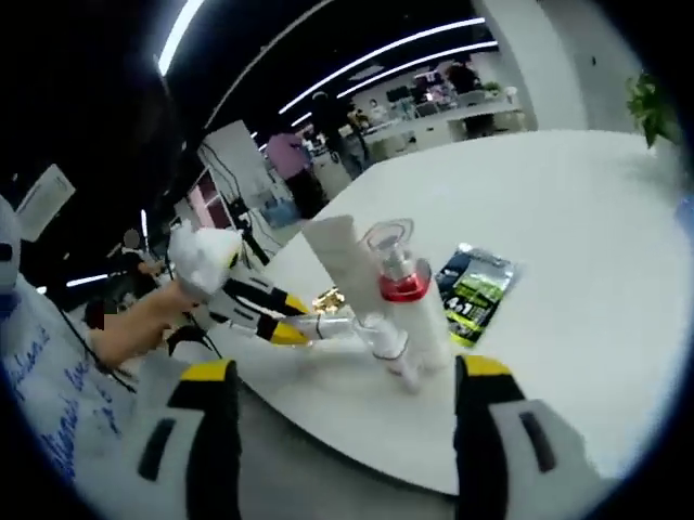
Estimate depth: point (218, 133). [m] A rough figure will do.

Depth: 3.64 meters.

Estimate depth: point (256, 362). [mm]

It's roughly 354 millimeters from the lens.

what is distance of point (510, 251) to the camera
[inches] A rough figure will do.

Point (510, 251) sits about 11 inches away.

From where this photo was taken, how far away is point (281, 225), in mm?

About 3660 millimeters.

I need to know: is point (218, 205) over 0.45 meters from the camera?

yes

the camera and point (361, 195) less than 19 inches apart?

no

